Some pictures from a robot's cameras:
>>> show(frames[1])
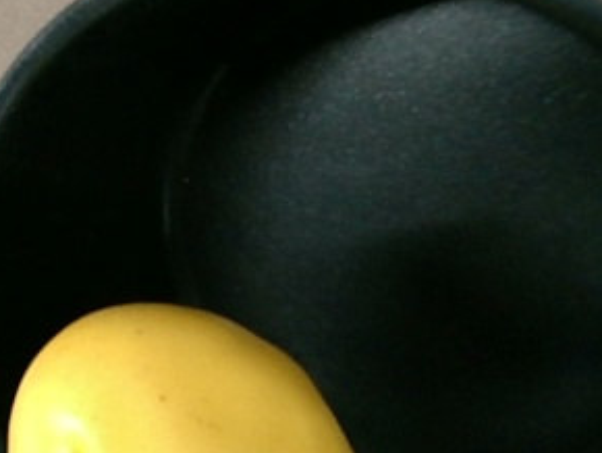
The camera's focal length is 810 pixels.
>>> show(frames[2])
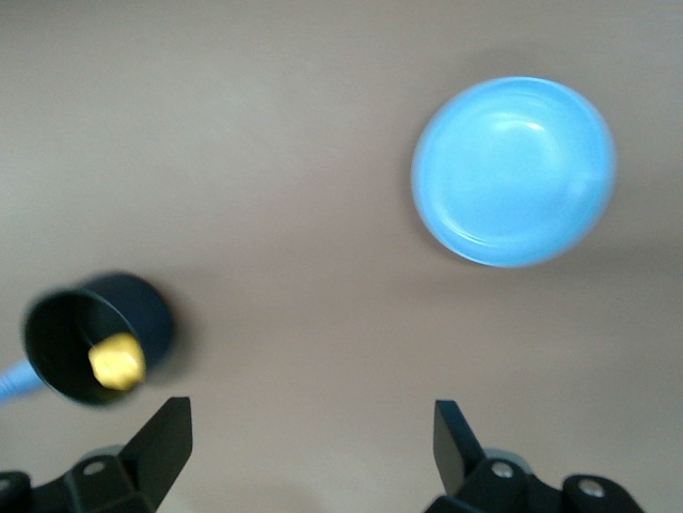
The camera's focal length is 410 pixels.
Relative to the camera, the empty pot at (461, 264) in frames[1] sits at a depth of 20.5cm.
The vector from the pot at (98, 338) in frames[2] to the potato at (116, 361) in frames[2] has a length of 7.6cm.
